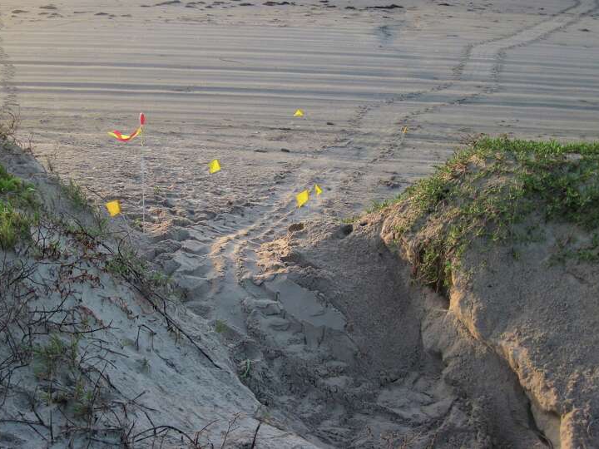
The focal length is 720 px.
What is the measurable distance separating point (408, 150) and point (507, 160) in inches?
143

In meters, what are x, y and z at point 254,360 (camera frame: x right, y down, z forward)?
(-0.29, 0.87, 4.59)

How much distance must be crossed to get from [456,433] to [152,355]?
184cm

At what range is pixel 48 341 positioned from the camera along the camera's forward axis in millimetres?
3584

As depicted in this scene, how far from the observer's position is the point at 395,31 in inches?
547

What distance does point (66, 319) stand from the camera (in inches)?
149

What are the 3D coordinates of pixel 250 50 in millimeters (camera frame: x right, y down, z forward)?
(-833, -2979, 12238)

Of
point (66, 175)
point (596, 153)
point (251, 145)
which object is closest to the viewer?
point (596, 153)

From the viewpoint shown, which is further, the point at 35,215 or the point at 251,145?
the point at 251,145

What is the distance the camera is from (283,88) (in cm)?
1050

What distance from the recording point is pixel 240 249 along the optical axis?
567cm

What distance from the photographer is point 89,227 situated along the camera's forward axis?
5.07 meters

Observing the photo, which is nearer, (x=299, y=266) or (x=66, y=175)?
(x=299, y=266)

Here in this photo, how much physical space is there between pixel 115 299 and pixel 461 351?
216 cm

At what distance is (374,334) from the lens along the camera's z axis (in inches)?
193

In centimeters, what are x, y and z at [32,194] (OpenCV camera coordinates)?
(-184, -21, 484)

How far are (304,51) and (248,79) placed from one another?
185cm

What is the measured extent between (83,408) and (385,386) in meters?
2.09

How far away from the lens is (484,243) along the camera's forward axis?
15.0 feet

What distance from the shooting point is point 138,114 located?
9158 millimetres

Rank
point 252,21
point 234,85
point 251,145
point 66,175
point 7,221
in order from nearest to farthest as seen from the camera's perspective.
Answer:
point 7,221 < point 66,175 < point 251,145 < point 234,85 < point 252,21

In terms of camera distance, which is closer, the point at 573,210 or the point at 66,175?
the point at 573,210

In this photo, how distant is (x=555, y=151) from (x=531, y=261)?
850 mm
